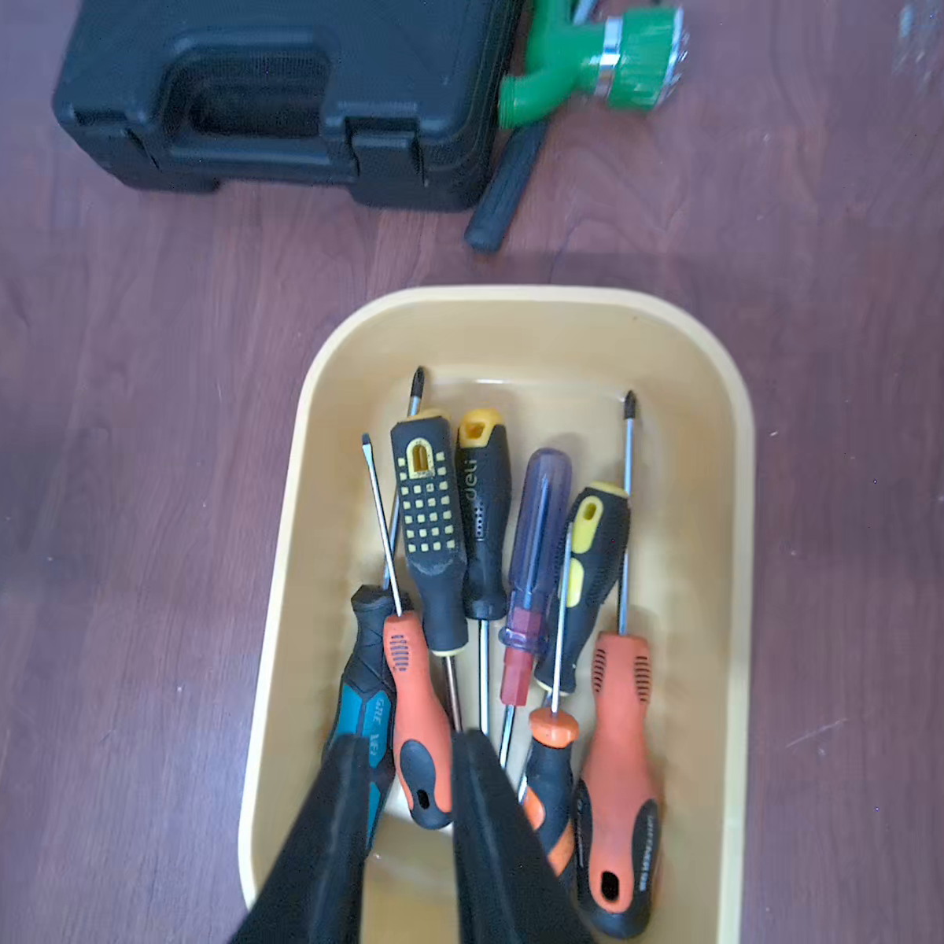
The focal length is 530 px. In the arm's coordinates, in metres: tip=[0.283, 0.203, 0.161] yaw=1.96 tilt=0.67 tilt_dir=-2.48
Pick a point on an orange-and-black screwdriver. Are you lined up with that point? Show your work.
Orange-and-black screwdriver: at (410, 679)
Spot straight below the gripper: (486, 647)
Error right in the picture ≈ -0.031 m
Error up in the picture ≈ -0.010 m
Picture right, in the arm's axes = (cos(yaw), sin(yaw)) = (cos(1.96), sin(1.96)) = (-0.379, 0.925)
Picture up, in the arm's axes = (-sin(yaw), cos(yaw)) = (-0.925, -0.379)
Move = error right * picture right + error up * picture up = -0.031 * (-0.379, 0.925) + (-0.010) * (-0.925, -0.379) = (0.021, -0.025) m
New position = tip + move = (0.283, 0.203) + (0.021, -0.025) = (0.304, 0.178) m
Distance to move = sqrt(0.021^2 + (-0.025)^2) = 0.033 m
Lined up (within 0.02 m)? 0.033 >= 0.02, so no
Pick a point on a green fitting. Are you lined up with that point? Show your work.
Green fitting: at (608, 57)
Spot straight below the gripper: (486, 647)
Error right in the picture ≈ 0.063 m
Error up in the picture ≈ 0.255 m
Picture right, in the arm's axes = (cos(yaw), sin(yaw)) = (cos(1.96), sin(1.96)) = (-0.379, 0.925)
Picture up, in the arm's axes = (-sin(yaw), cos(yaw)) = (-0.925, -0.379)
Move = error right * picture right + error up * picture up = 0.063 * (-0.379, 0.925) + 0.255 * (-0.925, -0.379) = (-0.260, -0.038) m
New position = tip + move = (0.283, 0.203) + (-0.260, -0.038) = (0.023, 0.165) m
Distance to move = sqrt((-0.260)^2 + (-0.038)^2) = 0.263 m
Lined up (within 0.02 m)? 0.263 >= 0.02, so no
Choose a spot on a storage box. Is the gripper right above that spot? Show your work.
Storage box: at (526, 315)
Spot straight below the gripper: (486, 647)
Error right in the picture ≈ 0.021 m
Error up in the picture ≈ 0.125 m
Picture right, in the arm's axes = (cos(yaw), sin(yaw)) = (cos(1.96), sin(1.96)) = (-0.379, 0.925)
Picture up, in the arm's axes = (-sin(yaw), cos(yaw)) = (-0.925, -0.379)
Move = error right * picture right + error up * picture up = 0.021 * (-0.379, 0.925) + 0.125 * (-0.925, -0.379) = (-0.124, -0.028) m
New position = tip + move = (0.283, 0.203) + (-0.124, -0.028) = (0.159, 0.175) m
Distance to move = sqrt((-0.124)^2 + (-0.028)^2) = 0.127 m
Lined up (within 0.02 m)? 0.127 >= 0.02, so no
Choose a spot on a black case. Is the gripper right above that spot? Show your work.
Black case: at (271, 105)
Spot straight below the gripper: (486, 647)
Error right in the picture ≈ -0.111 m
Error up in the picture ≈ 0.264 m
Picture right, in the arm's axes = (cos(yaw), sin(yaw)) = (cos(1.96), sin(1.96)) = (-0.379, 0.925)
Picture up, in the arm's axes = (-sin(yaw), cos(yaw)) = (-0.925, -0.379)
Move = error right * picture right + error up * picture up = -0.111 * (-0.379, 0.925) + 0.264 * (-0.925, -0.379) = (-0.202, -0.203) m
New position = tip + move = (0.283, 0.203) + (-0.202, -0.203) = (0.081, 0.000) m
Distance to move = sqrt((-0.202)^2 + (-0.203)^2) = 0.286 m
Lined up (within 0.02 m)? 0.286 >= 0.02, so no
